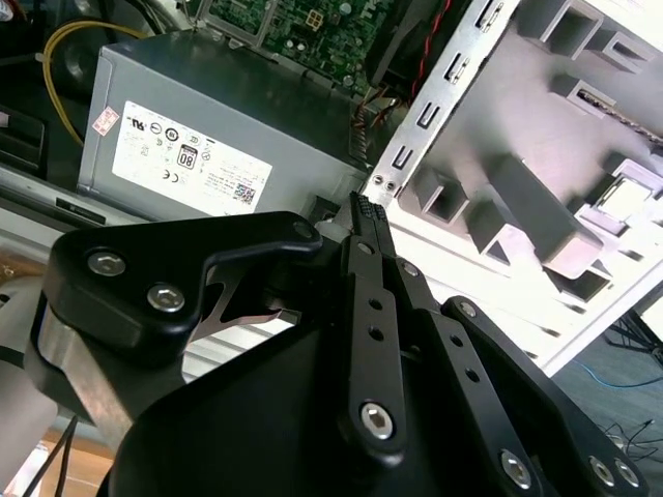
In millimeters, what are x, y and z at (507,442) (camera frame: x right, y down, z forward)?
(30, 33, 69)

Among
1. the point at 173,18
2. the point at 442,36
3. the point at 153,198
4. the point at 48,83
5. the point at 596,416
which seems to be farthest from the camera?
the point at 596,416

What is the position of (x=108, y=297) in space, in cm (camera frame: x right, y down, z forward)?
(-3.8, 0.9, 6.9)

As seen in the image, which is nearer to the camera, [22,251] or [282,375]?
[282,375]

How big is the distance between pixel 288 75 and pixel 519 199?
0.665 ft

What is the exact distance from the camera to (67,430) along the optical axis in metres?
0.502

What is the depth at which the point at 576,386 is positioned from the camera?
5.791 ft

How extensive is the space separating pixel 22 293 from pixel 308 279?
0.470 m

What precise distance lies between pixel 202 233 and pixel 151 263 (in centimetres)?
1.7

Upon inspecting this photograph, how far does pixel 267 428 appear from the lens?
0.063 m

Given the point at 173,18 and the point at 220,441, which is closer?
the point at 220,441

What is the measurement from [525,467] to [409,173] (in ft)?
0.487

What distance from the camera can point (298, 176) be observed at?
21.5 cm

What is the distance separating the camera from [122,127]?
0.677ft

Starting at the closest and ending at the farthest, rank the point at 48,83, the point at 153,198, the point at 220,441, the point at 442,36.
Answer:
the point at 220,441 → the point at 442,36 → the point at 153,198 → the point at 48,83

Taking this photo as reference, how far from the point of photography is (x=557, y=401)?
9.0cm

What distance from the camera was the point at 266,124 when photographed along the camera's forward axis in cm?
20.3

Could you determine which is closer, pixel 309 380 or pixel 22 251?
pixel 309 380

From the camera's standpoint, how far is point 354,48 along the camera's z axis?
310 millimetres

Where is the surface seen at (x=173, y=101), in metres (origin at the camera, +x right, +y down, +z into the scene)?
(-0.077, -0.070, 0.198)

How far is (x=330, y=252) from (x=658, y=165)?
37.6 cm

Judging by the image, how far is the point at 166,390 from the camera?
0.230 feet

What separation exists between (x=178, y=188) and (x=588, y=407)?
2178mm
